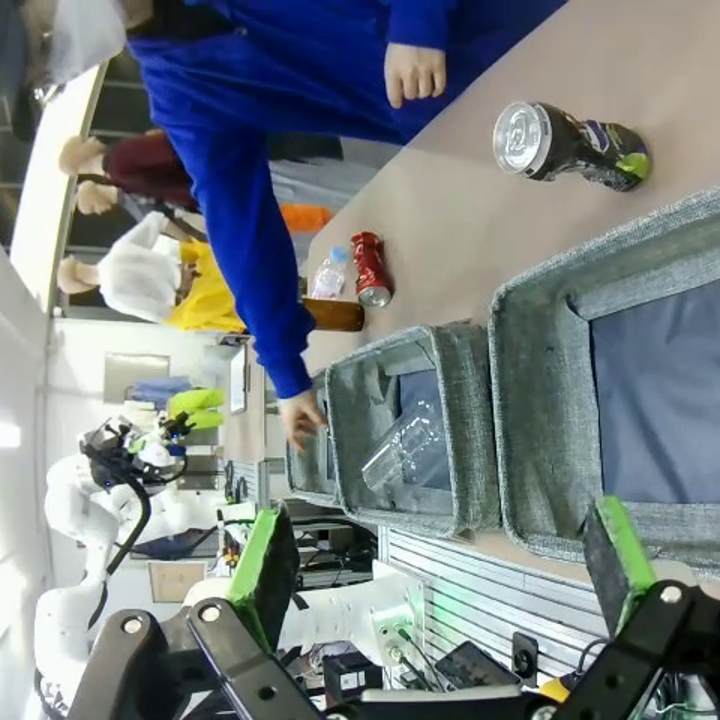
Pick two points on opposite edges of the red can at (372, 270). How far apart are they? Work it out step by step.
Actual span: about 12.8 cm
Edge pixels: (369, 231), (376, 307)
Span in the image = sqrt((376 - 369)^2 + (307 - 231)^2) = 76 px
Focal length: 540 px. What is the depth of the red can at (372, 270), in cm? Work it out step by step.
Depth = focal length * actual span / span in the image = 540 * 12.8 / 76 = 90.9 cm
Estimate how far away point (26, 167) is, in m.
3.75
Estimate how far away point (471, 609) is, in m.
0.87
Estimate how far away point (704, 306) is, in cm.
35.9
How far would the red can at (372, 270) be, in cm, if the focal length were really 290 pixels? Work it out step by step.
Depth = focal length * actual span / span in the image = 290 * 12.8 / 76 = 48.8 cm
